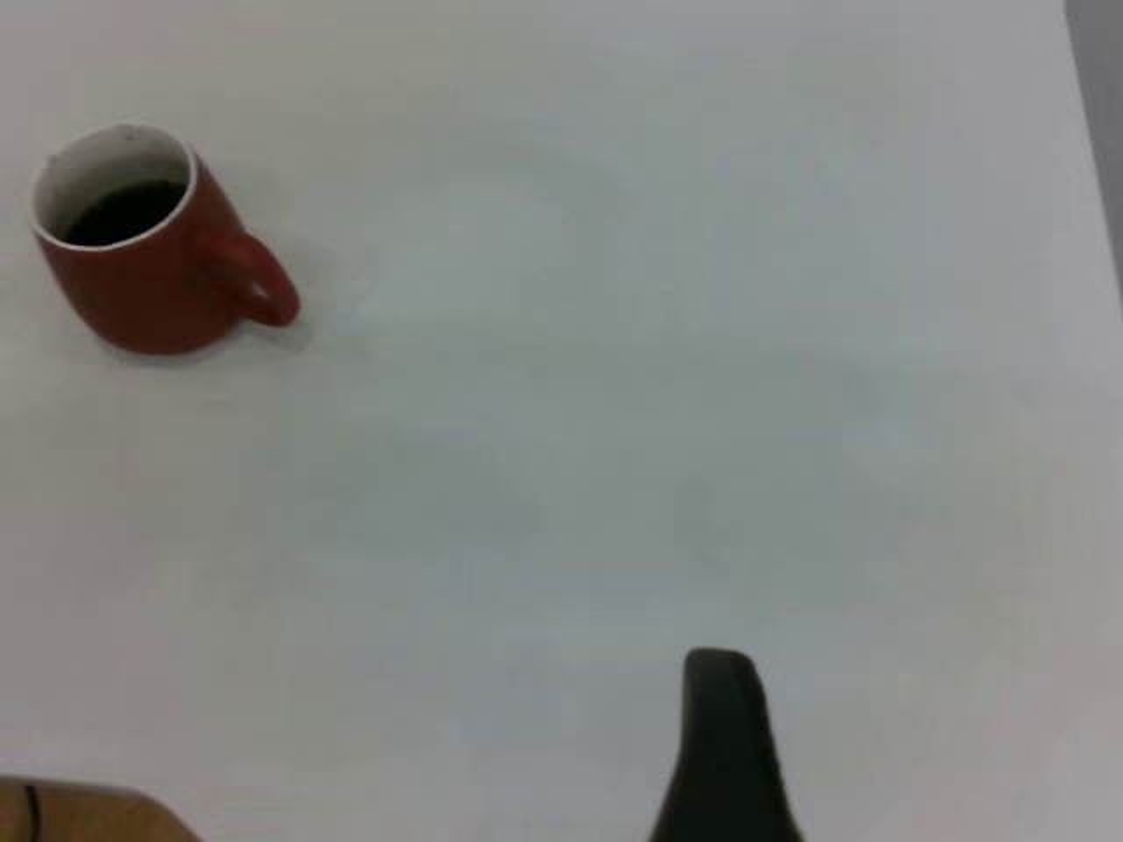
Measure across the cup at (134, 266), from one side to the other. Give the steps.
Physical size ≈ 9.6 cm
Edges: (76, 310), (225, 199)
Size in pixels = √((225 − 76)² + (310 − 199)²) = 186 px
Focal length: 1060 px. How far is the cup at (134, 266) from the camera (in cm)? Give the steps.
Distance = focal length × physical size / size in pixels = 1060 × 9.6 / 186 = 54.7 cm
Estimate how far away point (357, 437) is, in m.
0.55
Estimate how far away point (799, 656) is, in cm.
48.9
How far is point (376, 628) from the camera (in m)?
0.50
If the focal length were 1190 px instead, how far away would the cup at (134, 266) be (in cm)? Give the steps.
Distance = focal length × physical size / size in pixels = 1190 × 9.6 / 186 = 61.4 cm
